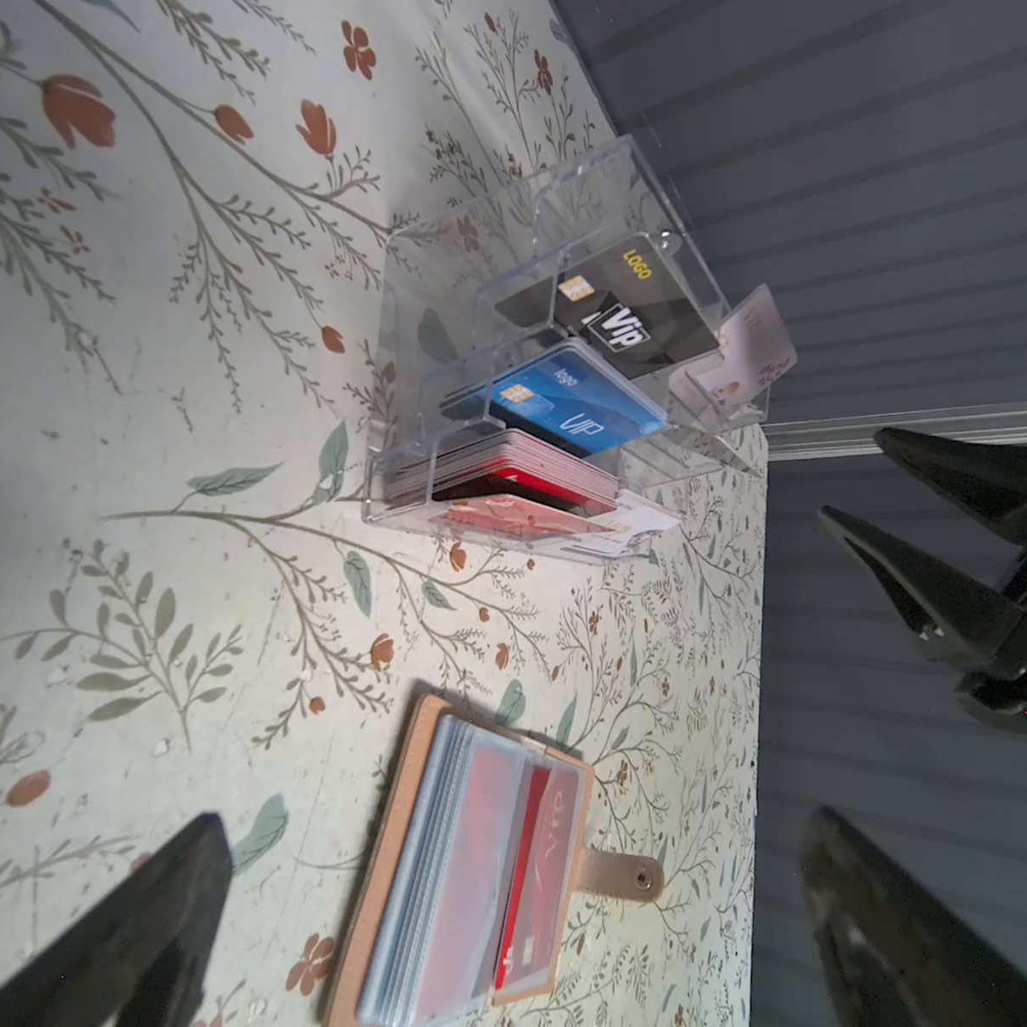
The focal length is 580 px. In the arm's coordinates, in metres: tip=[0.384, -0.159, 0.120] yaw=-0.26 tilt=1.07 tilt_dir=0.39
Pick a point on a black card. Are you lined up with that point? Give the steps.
Black card: pixel (622, 301)
Spot straight below the gripper: (174, 744)
Error right in the picture ≈ 0.100 m
Error up in the picture ≈ 0.129 m
Picture right, in the arm's axes = (cos(yaw), sin(yaw)) = (cos(-0.26), sin(-0.26)) = (0.966, -0.257)
Picture up, in the arm's axes = (-sin(yaw), cos(yaw)) = (0.257, 0.966)
Move = error right · picture right + error up · picture up = 0.100 · (0.966, -0.257) + 0.129 · (0.257, 0.966) = (0.130, 0.099) m
New position = tip + move = (0.384, -0.159) + (0.130, 0.099) = (0.514, -0.060) m
Length of the move = √(0.130² + 0.099²) = 0.163 m
Lined up (within 0.02 m)? 0.163 ≥ 0.02, so no
